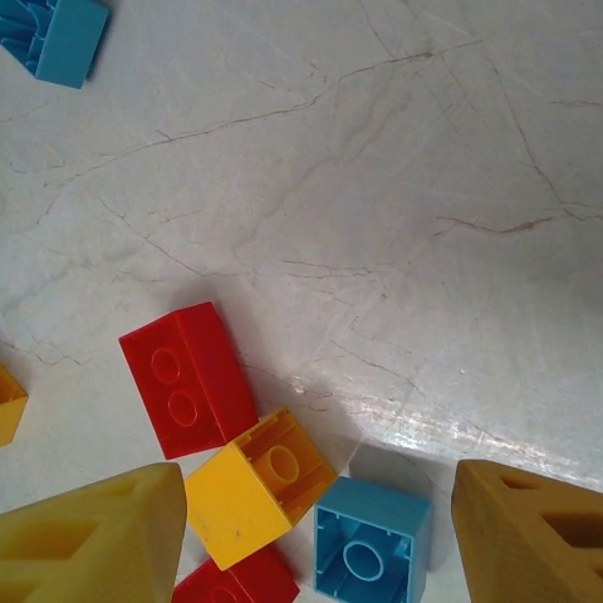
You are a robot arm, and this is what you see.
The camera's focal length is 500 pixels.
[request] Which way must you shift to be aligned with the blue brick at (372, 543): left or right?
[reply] That's right.
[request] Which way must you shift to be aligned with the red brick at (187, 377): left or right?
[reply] That's left.
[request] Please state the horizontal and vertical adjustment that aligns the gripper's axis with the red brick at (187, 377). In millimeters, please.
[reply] The gripper should go 43mm to the left and 25mm down.
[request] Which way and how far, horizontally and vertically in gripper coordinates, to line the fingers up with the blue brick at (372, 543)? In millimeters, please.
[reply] Move 17mm to the right and 56mm down.
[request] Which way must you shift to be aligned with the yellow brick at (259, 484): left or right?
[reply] That's left.
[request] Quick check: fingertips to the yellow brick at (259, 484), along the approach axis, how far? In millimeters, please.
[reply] The yellow brick at (259, 484): 41mm.
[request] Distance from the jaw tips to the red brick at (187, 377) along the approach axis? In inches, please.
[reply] 2.9in along the approach axis.
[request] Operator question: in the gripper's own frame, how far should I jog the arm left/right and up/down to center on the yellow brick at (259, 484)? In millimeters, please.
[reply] Go 17mm to the left and 42mm down.
